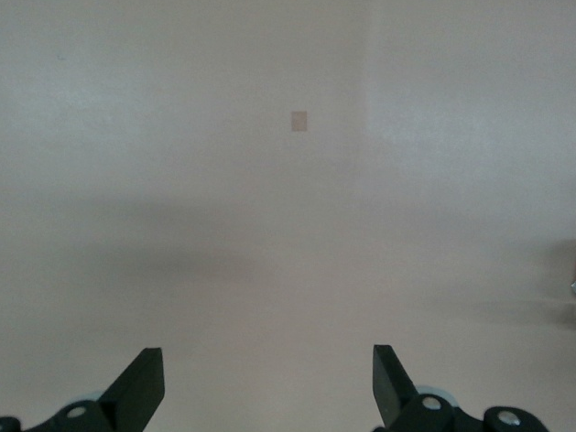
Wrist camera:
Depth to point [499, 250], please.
0.562 m

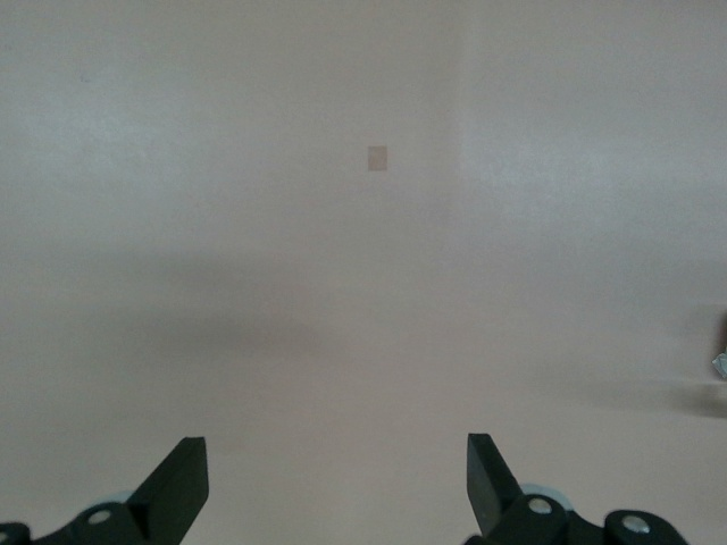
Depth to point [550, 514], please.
0.100 m

